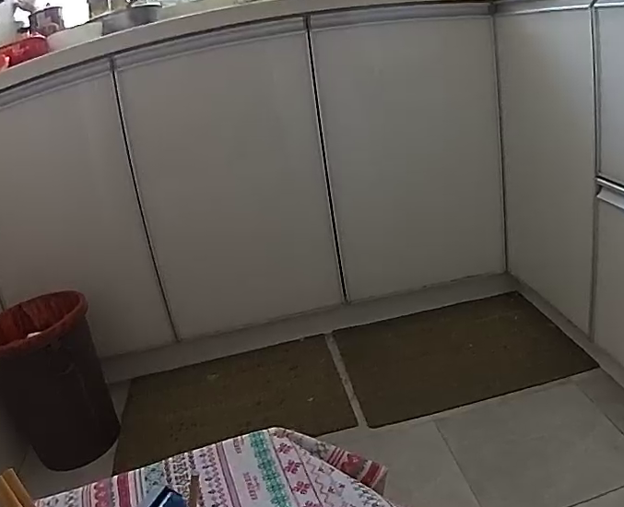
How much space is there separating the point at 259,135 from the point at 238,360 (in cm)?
49.7

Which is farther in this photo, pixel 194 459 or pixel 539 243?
pixel 539 243

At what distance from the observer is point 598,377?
963 mm

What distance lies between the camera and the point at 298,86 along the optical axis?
109.8cm

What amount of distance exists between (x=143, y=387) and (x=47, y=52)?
2.671 feet

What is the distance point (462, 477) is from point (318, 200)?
628 millimetres

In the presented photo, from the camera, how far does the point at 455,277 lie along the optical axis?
4.225ft

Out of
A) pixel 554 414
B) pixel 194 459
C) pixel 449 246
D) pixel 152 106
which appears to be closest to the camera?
pixel 194 459

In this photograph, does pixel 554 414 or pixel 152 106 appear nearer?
pixel 554 414

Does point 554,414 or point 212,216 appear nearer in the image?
point 554,414

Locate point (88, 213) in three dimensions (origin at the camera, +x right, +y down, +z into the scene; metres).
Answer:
(-0.467, -0.093, 1.121)

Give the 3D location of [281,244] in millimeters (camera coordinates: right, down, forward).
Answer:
(-65, -19, 1203)

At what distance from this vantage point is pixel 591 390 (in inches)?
36.85

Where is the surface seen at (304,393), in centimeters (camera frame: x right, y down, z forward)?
(-1.8, 27.6, 110.9)

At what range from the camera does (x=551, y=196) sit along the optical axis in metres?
1.005

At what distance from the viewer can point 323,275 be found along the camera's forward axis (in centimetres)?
124.3

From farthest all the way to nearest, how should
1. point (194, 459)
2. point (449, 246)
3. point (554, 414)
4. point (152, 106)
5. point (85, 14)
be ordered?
point (85, 14), point (449, 246), point (152, 106), point (554, 414), point (194, 459)

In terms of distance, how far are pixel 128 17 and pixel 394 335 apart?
3.391 feet

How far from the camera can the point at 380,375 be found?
112.4 centimetres

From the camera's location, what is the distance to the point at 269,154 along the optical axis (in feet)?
3.731

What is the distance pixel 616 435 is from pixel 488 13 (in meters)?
0.873

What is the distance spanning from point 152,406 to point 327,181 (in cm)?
60.0

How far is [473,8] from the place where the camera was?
1080 mm
